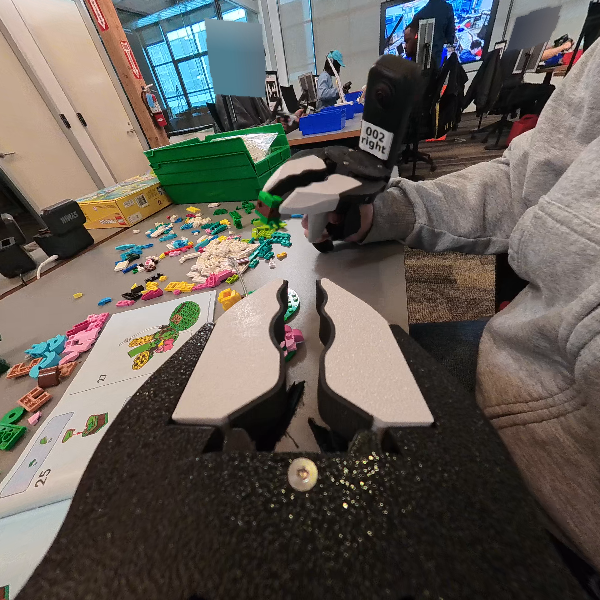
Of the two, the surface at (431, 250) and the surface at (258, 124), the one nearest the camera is the surface at (431, 250).
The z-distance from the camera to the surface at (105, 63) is 3.769 m.
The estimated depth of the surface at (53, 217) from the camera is 0.438 m.
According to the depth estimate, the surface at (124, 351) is 0.250 m from the camera.
